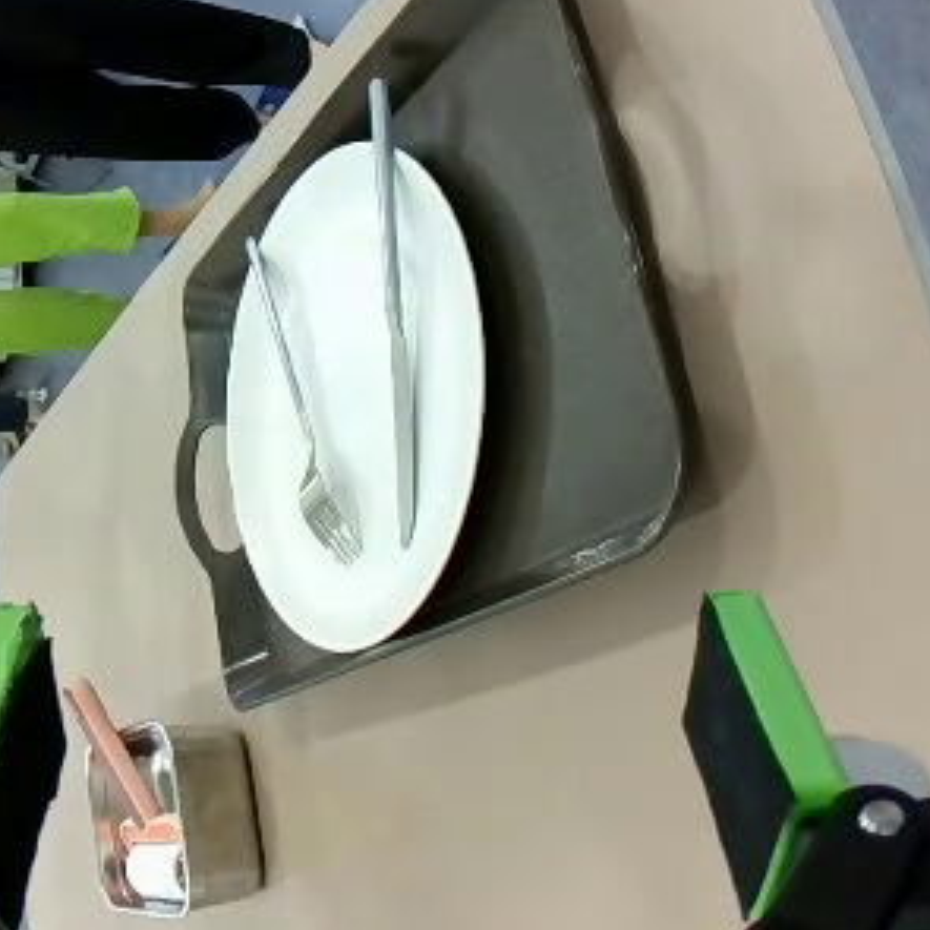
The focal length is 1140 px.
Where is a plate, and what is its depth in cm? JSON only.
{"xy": [323, 263], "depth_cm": 62.1}
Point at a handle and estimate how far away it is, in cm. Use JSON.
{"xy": [253, 250], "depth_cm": 66.3}
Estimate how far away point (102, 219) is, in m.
2.68
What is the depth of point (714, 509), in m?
0.40
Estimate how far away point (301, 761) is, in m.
0.63
